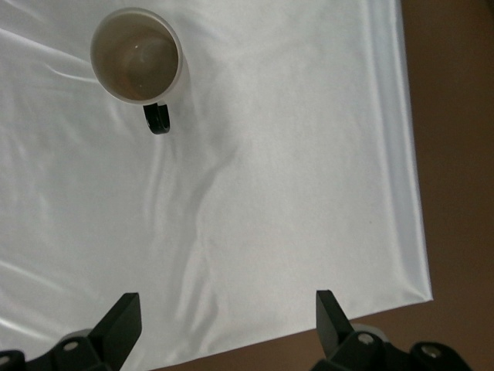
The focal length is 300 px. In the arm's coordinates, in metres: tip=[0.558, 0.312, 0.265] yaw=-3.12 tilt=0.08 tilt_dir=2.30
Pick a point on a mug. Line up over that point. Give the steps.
Mug: at (137, 56)
Where the gripper would land: (229, 195)
Error right in the image ~ -0.112 m
Error up in the image ~ 0.183 m
Image right, in the arm's axes = (cos(yaw), sin(yaw)) = (cos(-3.12), sin(-3.12)) = (-1.000, -0.022)
Image up, in the arm's axes = (-sin(yaw), cos(yaw)) = (0.022, -1.000)
Move = error right * image right + error up * image up = -0.112 * (-1.000, -0.022) + 0.183 * (0.022, -1.000) = (0.116, -0.181) m
New position = tip + move = (0.558, 0.312) + (0.116, -0.181) = (0.674, 0.131) m
Distance to move = sqrt(0.116**2 + (-0.181)**2) = 0.215 m
Lined up before the move (within 0.02 m)? 0.215 >= 0.02, so no
